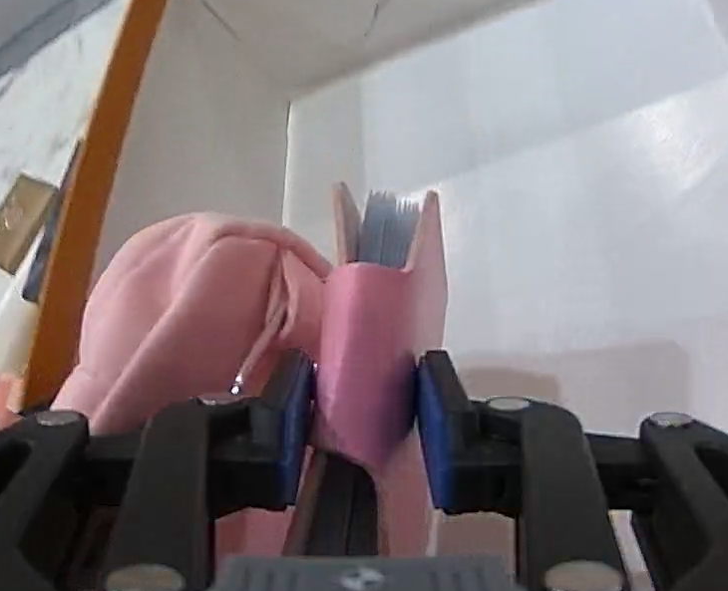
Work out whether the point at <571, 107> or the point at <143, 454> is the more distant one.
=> the point at <571, 107>
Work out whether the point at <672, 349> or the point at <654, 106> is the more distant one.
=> the point at <654, 106>
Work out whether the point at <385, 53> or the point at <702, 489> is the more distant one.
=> the point at <385, 53>
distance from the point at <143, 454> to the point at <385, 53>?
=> approximately 30.3 cm
